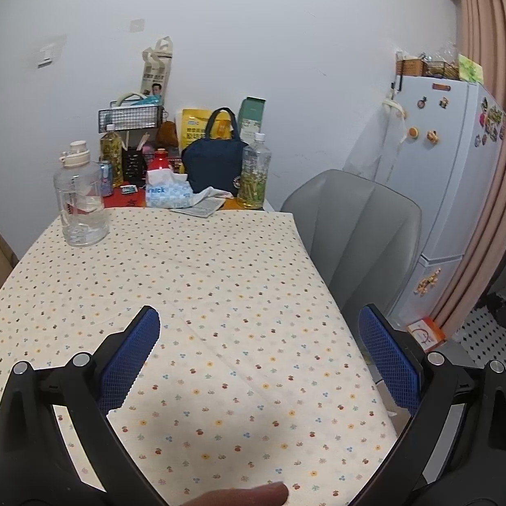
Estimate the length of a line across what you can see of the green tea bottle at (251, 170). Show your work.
Physical span ~ 8.2 cm
Opposite edges: (241, 169), (268, 173)
Span in the image = sqrt((268 - 241)**2 + (173 - 169)**2) = 27 px
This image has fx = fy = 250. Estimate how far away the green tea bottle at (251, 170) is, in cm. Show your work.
Depth = focal length * physical span / span in the image = 250 * 8.2 / 27 = 75.9 cm
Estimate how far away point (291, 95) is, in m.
1.031
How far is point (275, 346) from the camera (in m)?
0.348
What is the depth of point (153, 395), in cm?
24.4
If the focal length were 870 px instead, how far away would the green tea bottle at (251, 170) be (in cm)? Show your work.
Depth = focal length * physical span / span in the image = 870 * 8.2 / 27 = 264.2 cm
